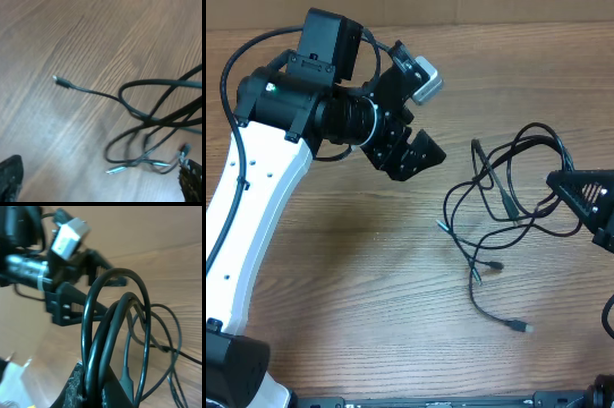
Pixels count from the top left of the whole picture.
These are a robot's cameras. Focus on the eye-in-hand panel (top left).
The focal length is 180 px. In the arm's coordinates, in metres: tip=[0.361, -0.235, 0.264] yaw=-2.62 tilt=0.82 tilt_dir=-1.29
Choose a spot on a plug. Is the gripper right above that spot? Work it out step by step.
Plug: at (57, 80)
Spot straight below the gripper: (69, 164)
Gap right in the image ≈ -0.034 m
Gap up in the image ≈ 0.165 m
Image right, in the arm's axes = (cos(yaw), sin(yaw)) = (cos(-2.62), sin(-2.62)) = (-0.867, -0.498)
Image up, in the arm's axes = (-sin(yaw), cos(yaw)) = (0.498, -0.867)
Move = gap right * image right + gap up * image up = -0.034 * (-0.867, -0.498) + 0.165 * (0.498, -0.867) = (0.112, -0.126) m
Target = tip + move = (0.361, -0.235) + (0.112, -0.126) = (0.473, -0.361) m
Length of the move = sqrt(0.112^2 + (-0.126)^2) = 0.169 m
Lined up (within 0.02 m)? 0.169 >= 0.02, so no
